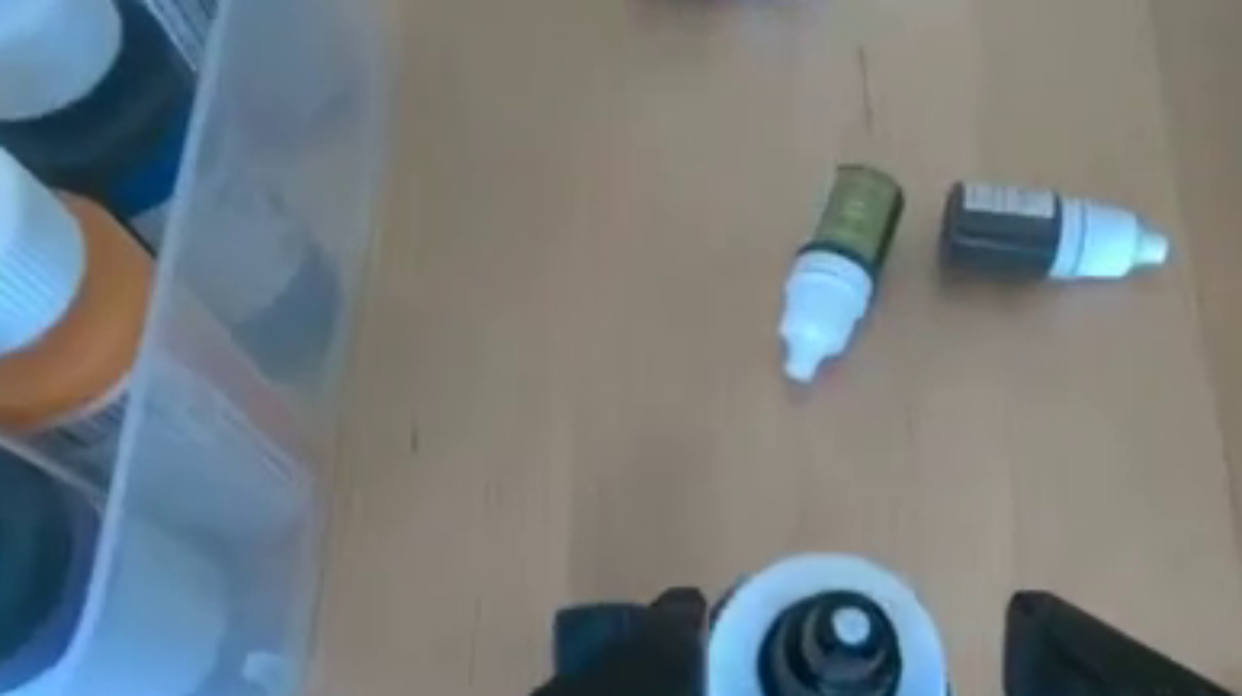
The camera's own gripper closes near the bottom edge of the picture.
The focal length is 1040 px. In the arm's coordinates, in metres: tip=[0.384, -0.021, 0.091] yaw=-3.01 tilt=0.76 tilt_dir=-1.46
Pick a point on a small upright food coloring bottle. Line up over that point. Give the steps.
Small upright food coloring bottle: at (826, 687)
Going straight down, the gripper lands at: (856, 673)
Error right in the picture ≈ -0.003 m
Error up in the picture ≈ -0.002 m
Picture right, in the arm's axes = (cos(yaw), sin(yaw)) = (cos(-3.01), sin(-3.01)) = (-0.991, -0.131)
Picture up, in the arm's axes = (-sin(yaw), cos(yaw)) = (0.131, -0.991)
Move = error right * picture right + error up * picture up = -0.003 * (-0.991, -0.131) + (-0.002) * (0.131, -0.991) = (0.003, 0.002) m
Target = tip + move = (0.384, -0.021) + (0.003, 0.002) = (0.387, -0.019) m
Length of the move = sqrt(0.003^2 + 0.002^2) = 0.004 m
Already lined up (within 0.02 m)? 0.004 < 0.02, so yes
